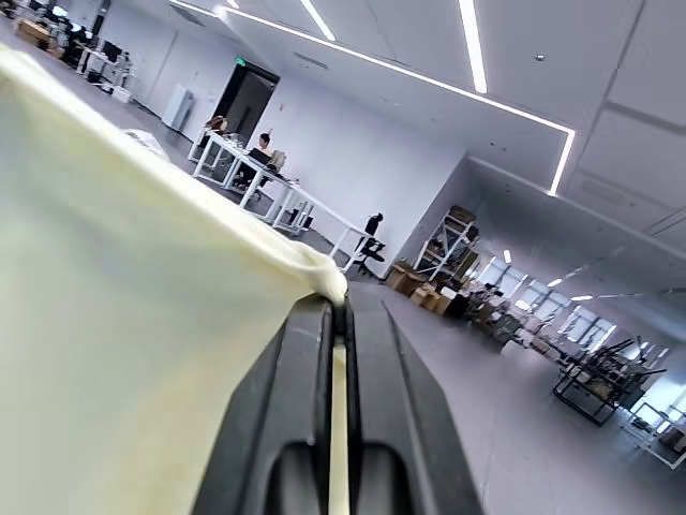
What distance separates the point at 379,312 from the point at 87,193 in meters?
0.12

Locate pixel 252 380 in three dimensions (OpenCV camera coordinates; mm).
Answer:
(-17, 20, 62)

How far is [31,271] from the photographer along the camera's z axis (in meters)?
0.13

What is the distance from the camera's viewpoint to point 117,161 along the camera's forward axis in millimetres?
118

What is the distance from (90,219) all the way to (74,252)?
17 mm

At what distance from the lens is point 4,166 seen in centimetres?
12.0

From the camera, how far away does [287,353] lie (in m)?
0.07

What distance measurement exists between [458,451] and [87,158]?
148 mm

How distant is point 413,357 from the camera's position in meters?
0.07

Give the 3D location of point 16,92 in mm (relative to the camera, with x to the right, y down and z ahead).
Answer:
(-111, -63, 108)

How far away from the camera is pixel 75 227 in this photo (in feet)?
0.43

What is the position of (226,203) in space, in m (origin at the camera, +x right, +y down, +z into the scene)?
(-0.039, -0.025, 0.110)

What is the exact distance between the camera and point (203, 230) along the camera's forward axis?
0.11 meters

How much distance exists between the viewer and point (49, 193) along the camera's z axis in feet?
0.41

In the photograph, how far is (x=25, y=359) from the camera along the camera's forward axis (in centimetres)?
13.4
